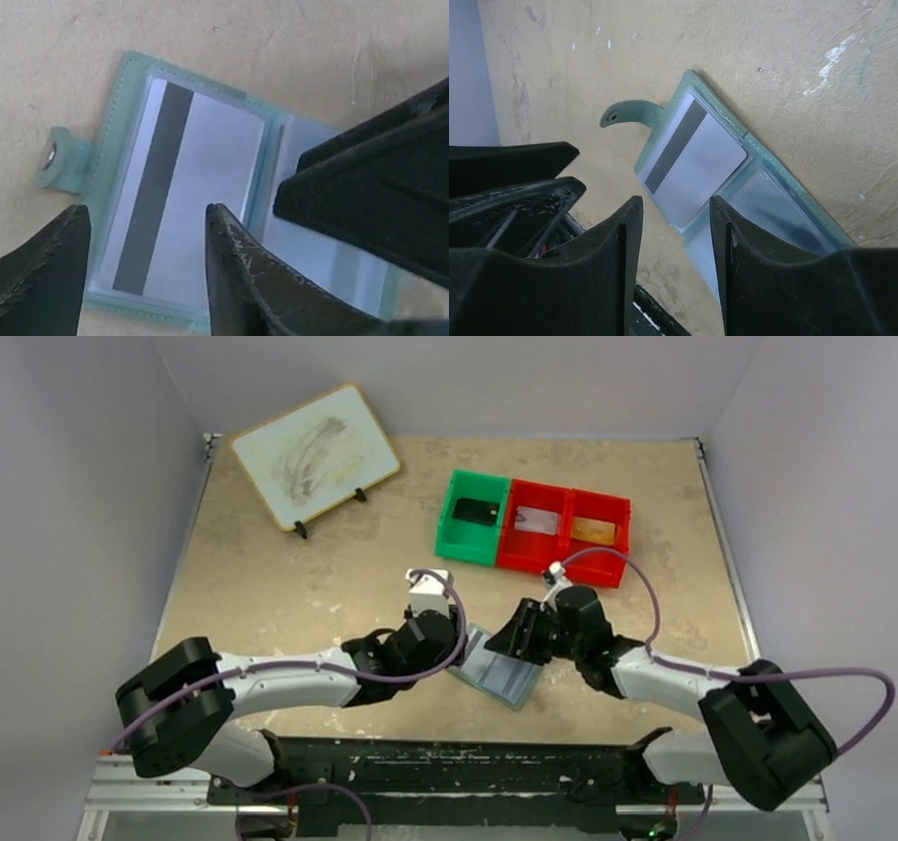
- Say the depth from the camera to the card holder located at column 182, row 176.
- Approximately 21.8 cm.
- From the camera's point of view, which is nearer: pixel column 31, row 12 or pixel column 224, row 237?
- It's pixel column 224, row 237.
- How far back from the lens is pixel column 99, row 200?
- Around 21.0 cm.
